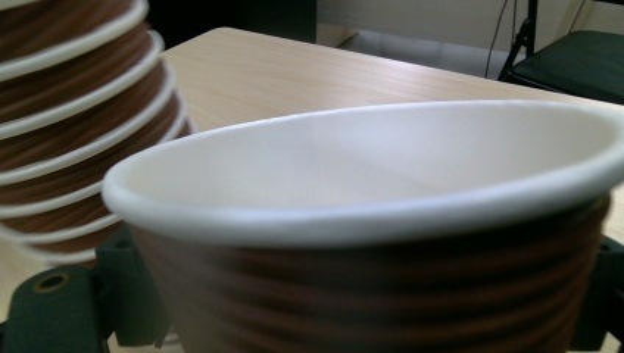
**What's the distance from my viewpoint to point (122, 83)? [centimeters] Roughly is fine.**
about 10 cm

**What's nearer the camera in this picture, point (545, 38) or point (402, 88)?**
point (402, 88)

**Guess how far point (508, 28) is from the lens. [centimeters] Roughly is fine.**
about 133 cm

**Give me the depth of point (68, 300). [centimeters] Roughly is fine.**
about 7 cm

**Depth to point (386, 52), please. [centimeters] Roughly is fine.**
about 204 cm

